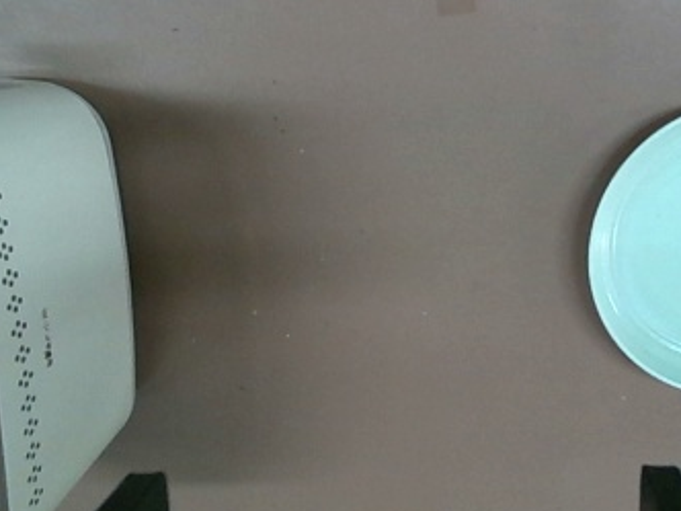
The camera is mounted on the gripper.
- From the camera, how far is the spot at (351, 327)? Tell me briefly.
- Estimated at 21.8 inches.
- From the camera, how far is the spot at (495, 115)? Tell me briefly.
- Estimated at 19.6 inches.
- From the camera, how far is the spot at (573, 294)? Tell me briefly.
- Estimated at 20.7 inches.
